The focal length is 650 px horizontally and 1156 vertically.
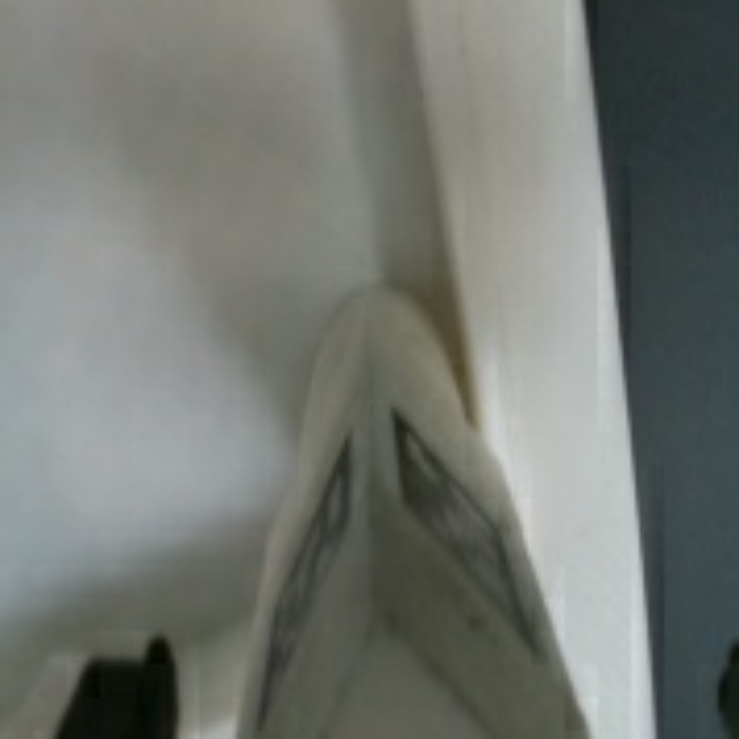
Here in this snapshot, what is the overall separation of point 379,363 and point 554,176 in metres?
0.04

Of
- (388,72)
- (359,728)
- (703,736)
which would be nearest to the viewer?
(359,728)

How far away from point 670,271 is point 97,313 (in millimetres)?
124

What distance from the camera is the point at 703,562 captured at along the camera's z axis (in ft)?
0.51

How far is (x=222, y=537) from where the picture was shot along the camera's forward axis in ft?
0.48

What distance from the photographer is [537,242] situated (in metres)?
0.11

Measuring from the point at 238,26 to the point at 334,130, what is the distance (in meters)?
0.02

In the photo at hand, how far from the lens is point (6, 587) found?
0.493 feet

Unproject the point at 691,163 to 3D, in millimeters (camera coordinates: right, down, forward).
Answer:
(70, -25, 140)

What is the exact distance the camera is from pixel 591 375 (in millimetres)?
117

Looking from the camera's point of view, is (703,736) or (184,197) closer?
(184,197)

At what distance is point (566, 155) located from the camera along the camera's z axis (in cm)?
11.1

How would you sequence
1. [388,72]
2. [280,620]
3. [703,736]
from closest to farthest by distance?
[280,620] → [388,72] → [703,736]

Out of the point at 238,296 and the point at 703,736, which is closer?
the point at 238,296

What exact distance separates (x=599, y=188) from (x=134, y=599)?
4.34 inches

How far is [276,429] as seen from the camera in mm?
144

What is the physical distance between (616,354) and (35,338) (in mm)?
117

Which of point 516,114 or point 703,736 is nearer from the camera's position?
point 516,114

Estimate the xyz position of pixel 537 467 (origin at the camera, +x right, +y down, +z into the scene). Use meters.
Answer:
(0.031, 0.010, 0.121)

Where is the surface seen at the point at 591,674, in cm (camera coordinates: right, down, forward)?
(4.4, 3.4, 12.8)

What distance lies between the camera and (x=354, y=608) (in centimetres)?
6.0

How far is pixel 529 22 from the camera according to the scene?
107 mm

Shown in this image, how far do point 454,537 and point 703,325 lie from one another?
0.10 meters
